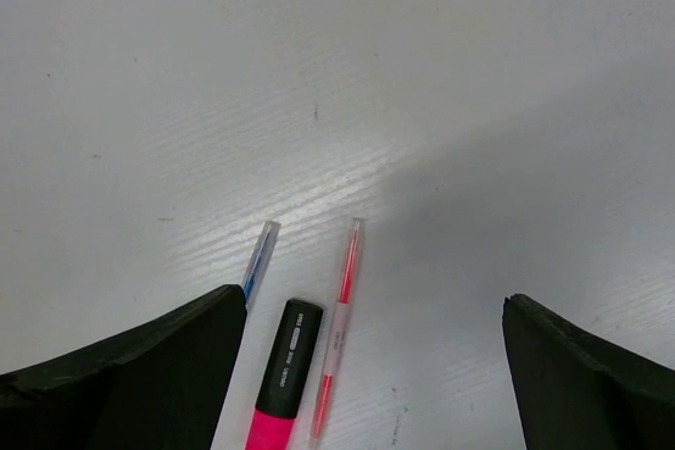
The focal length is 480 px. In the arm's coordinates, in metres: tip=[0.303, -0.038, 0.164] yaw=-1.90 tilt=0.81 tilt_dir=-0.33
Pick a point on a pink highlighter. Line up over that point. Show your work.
Pink highlighter: pixel (283, 385)
Spot straight below the gripper: (382, 256)
Offset right in the picture ≈ -0.061 m
Offset up in the picture ≈ -0.081 m
Picture right, in the arm's axes = (cos(yaw), sin(yaw)) = (cos(-1.90), sin(-1.90)) = (-0.323, -0.946)
Picture up, in the arm's axes = (-sin(yaw), cos(yaw)) = (0.946, -0.323)
Move = offset right × picture right + offset up × picture up = -0.061 × (-0.323, -0.946) + (-0.081) × (0.946, -0.323) = (-0.057, 0.084) m
Goal = tip + move = (0.303, -0.038) + (-0.057, 0.084) = (0.246, 0.046) m
Length of the move = √((-0.057)² + 0.084²) = 0.102 m
Lined up already (within 0.02 m)? 0.102 ≥ 0.02, so no
